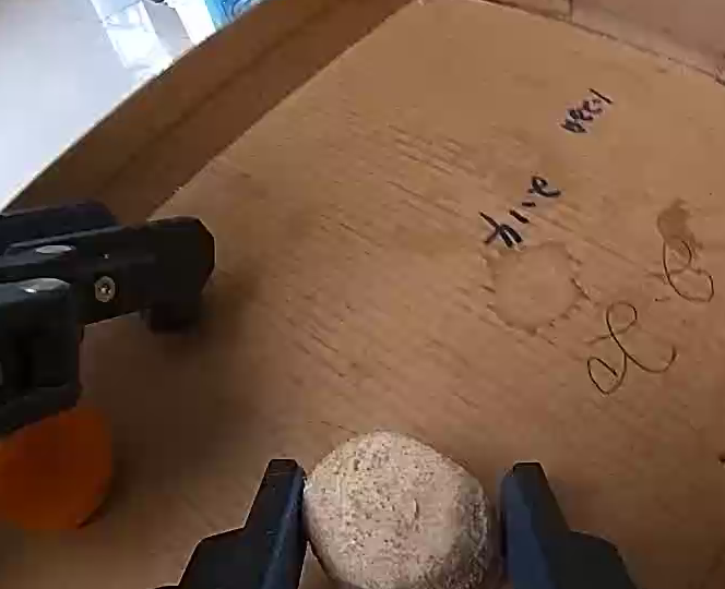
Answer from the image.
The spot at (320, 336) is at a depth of 170mm.
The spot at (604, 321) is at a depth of 155mm.
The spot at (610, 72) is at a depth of 206mm.
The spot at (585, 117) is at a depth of 196mm.
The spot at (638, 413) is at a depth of 139mm.
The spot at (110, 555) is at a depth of 146mm.
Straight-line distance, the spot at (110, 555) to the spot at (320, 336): 77mm.
